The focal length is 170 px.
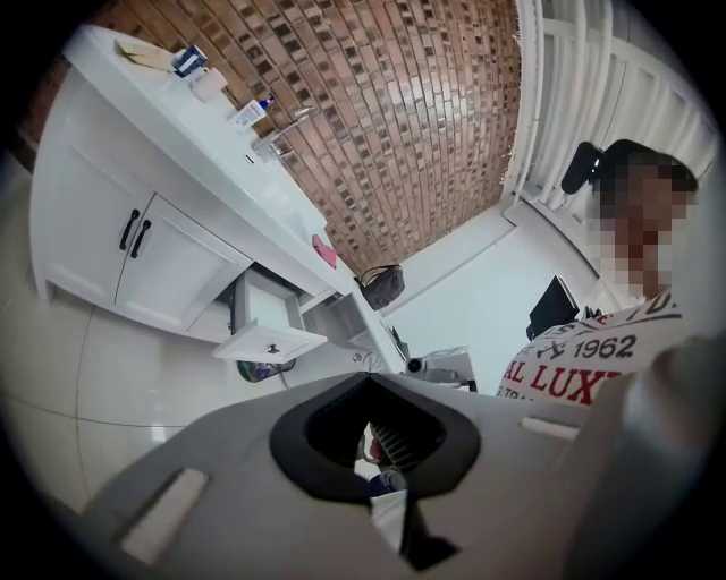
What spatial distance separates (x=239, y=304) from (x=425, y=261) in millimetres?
1869

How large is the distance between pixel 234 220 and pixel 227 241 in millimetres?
65

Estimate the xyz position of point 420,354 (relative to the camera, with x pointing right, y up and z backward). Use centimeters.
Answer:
(55.4, -69.2, -163.5)

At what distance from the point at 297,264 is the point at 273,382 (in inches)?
33.70

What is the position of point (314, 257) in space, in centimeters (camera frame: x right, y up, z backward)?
(-16.4, 9.3, -52.7)

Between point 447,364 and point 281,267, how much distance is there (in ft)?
1.715

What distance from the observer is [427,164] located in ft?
3.524

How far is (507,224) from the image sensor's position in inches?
71.94

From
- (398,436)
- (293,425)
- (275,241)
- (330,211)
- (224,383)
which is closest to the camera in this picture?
(293,425)

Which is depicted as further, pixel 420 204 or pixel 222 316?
pixel 420 204

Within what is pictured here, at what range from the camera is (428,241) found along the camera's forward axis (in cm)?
188.2

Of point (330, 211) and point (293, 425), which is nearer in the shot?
point (293, 425)

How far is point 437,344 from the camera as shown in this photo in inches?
63.99

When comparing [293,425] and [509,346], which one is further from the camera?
[509,346]

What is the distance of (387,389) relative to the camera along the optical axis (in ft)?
0.268

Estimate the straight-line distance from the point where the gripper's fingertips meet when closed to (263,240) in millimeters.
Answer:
454

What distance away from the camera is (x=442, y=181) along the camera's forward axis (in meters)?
1.275

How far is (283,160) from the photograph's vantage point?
2.178 feet

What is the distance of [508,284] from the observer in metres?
1.599

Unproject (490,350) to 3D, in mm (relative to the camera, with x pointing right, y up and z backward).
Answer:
(1259, -650, -1443)

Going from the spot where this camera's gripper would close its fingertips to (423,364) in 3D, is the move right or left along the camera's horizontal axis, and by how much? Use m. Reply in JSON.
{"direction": "right", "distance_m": 0.061}

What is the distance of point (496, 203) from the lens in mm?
1976

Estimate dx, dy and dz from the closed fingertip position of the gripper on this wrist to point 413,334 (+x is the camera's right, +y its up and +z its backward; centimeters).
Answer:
(48.8, -45.3, -160.7)

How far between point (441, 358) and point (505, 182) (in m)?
2.759

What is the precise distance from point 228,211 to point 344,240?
3.239ft

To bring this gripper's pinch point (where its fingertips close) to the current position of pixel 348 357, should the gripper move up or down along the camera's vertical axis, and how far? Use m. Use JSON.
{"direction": "down", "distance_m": 0.420}

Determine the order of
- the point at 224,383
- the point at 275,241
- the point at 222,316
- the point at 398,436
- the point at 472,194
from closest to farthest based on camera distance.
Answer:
the point at 398,436
the point at 275,241
the point at 222,316
the point at 224,383
the point at 472,194
